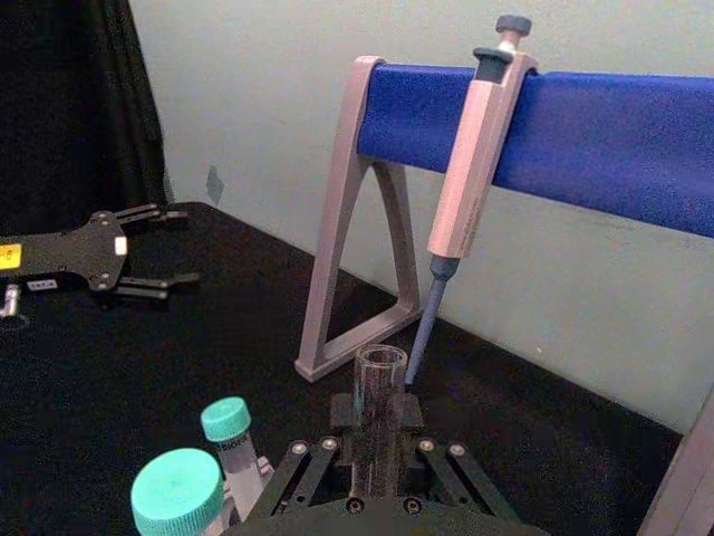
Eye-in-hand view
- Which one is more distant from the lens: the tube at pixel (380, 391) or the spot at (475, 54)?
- the spot at (475, 54)
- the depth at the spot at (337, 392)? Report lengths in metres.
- 0.40 metres
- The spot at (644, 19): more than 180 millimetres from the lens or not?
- yep
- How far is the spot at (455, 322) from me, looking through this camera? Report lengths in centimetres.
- 49 centimetres
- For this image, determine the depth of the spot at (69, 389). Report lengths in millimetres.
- 393 millimetres
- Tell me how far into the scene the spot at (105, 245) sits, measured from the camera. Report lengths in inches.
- 14 inches
